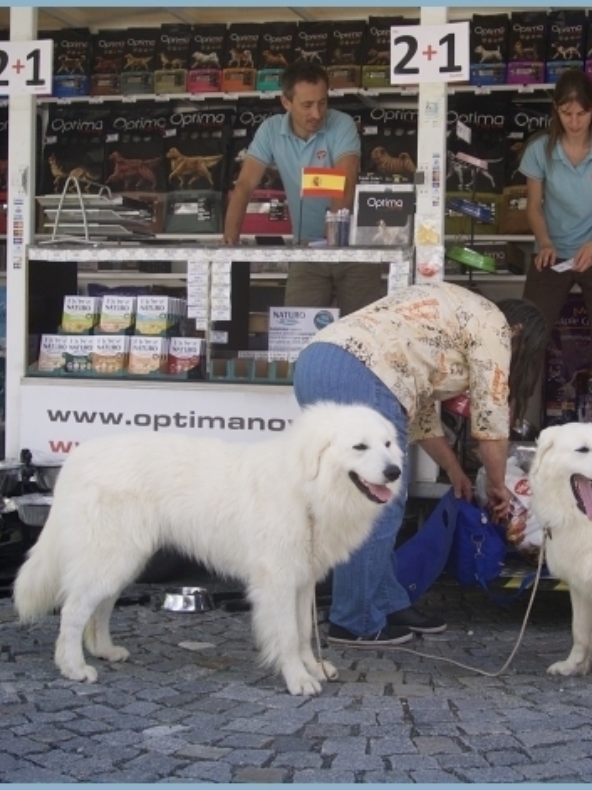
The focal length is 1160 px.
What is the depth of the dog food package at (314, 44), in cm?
806.2
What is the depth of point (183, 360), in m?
5.82
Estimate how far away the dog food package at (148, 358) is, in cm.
584.4
